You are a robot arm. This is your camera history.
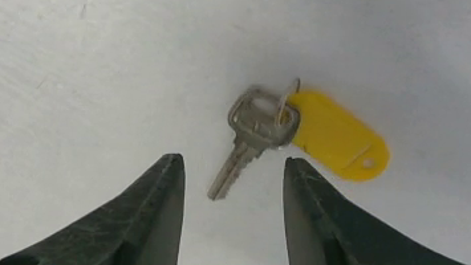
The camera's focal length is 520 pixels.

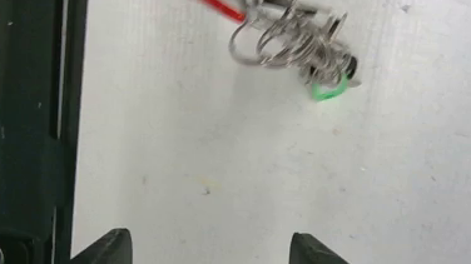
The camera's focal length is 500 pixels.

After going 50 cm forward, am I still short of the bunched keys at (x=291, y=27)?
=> No.
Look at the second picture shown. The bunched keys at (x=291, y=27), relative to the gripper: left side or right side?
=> right
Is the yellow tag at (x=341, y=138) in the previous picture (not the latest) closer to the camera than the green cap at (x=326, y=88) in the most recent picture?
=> Yes.
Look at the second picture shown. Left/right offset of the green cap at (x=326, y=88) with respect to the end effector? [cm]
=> right: 7.9
